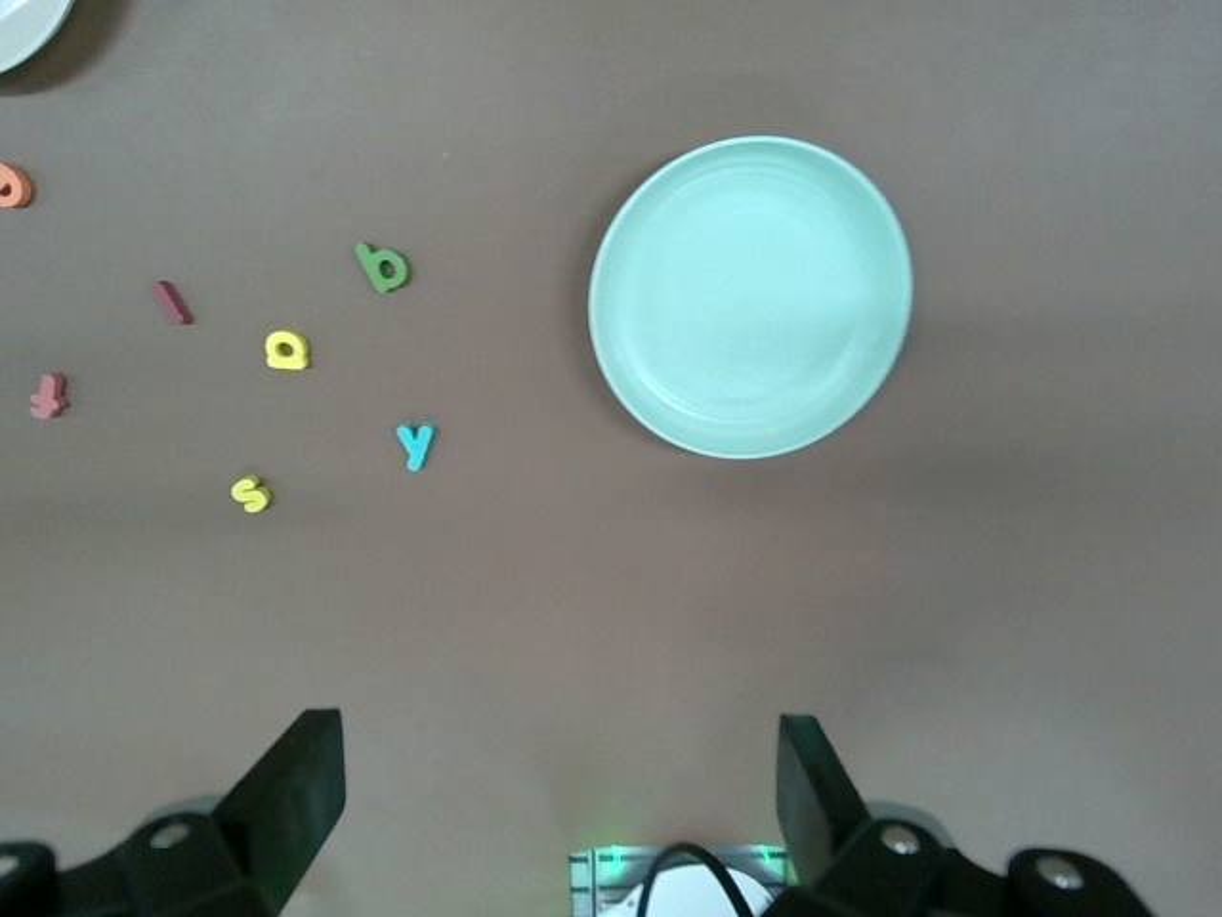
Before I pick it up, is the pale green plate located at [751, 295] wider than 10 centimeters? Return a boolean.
true
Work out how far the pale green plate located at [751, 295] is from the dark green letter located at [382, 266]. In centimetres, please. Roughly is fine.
about 24 centimeters
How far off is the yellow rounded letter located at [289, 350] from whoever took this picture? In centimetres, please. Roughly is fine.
about 49 centimeters
